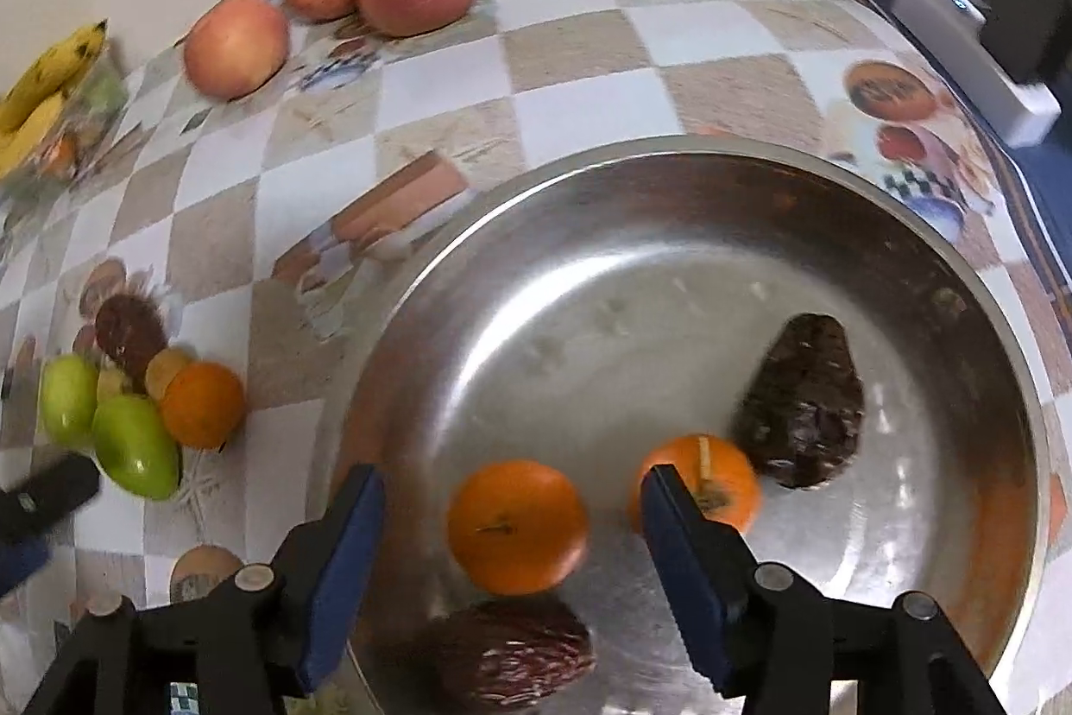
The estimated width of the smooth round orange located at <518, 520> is 3.8 centimeters.
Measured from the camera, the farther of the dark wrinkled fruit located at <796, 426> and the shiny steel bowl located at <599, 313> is the shiny steel bowl.
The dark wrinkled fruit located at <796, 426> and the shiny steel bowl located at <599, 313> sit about 7.9 centimeters from each other.
